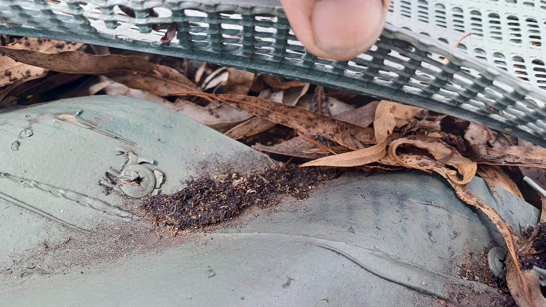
<question>How far does the twig located at (313, 141) lie from the point of view of this shot, in m? Leave out the unit.</question>
<answer>0.140</answer>
<question>Please estimate how far the dried leaf located at (296, 118) lies from the twig located at (313, 141). Give it in m. Leave out the unit.</question>
<answer>0.011</answer>
<question>does the camera sit more than 0.094m from the dried leaf located at (296, 118)</question>
<answer>Yes</answer>
<question>What's the camera depth reading for the point at (393, 169), in m? Leave out the unit.</question>
<answer>0.138</answer>
<question>What distance is the point at (10, 156) from the camera at, in m? Leave out the unit.</question>
<answer>0.124</answer>
<question>In three-dimensional space, how far apart are the point at (10, 156) and the point at (393, 169), in m? Leave out the unit.</question>
<answer>0.107</answer>
<question>What's the distance to the point at (416, 161) from the camera position, in m? Leave out the unit.</question>
<answer>0.132</answer>
